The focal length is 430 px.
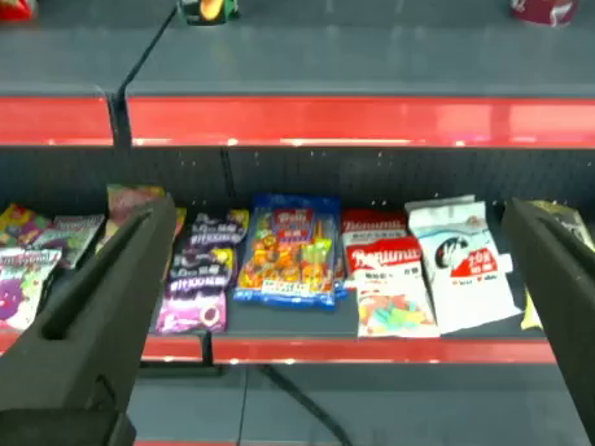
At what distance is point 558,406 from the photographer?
0.961 meters

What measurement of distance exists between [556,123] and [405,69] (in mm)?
138

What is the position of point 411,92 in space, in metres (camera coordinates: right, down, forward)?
(0.097, -0.110, 0.357)

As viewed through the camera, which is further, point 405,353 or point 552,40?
point 405,353

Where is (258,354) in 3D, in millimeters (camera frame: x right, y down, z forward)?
(-61, 211, 676)

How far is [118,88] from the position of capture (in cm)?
38.1

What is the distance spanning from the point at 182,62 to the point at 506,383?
1.005m

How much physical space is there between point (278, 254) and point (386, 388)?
0.493 meters

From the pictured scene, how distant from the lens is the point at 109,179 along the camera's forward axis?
84.4 centimetres

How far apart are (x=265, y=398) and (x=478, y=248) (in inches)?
23.54

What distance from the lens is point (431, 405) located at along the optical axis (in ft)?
3.188

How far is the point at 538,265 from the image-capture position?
0.354 ft

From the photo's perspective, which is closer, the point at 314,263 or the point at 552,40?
the point at 552,40

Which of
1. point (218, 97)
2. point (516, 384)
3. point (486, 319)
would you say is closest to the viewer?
point (218, 97)

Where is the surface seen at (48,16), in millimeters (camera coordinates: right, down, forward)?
(-298, -248, 523)

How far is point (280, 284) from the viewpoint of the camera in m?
0.694

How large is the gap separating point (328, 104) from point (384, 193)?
499 mm

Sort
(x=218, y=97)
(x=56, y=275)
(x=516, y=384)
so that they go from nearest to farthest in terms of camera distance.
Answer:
1. (x=218, y=97)
2. (x=56, y=275)
3. (x=516, y=384)

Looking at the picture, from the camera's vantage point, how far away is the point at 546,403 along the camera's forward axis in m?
0.966

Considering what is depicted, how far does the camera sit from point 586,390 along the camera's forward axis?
3.46 inches

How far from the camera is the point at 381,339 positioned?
654mm

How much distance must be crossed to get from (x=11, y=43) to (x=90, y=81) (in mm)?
150

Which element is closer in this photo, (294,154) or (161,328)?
(161,328)
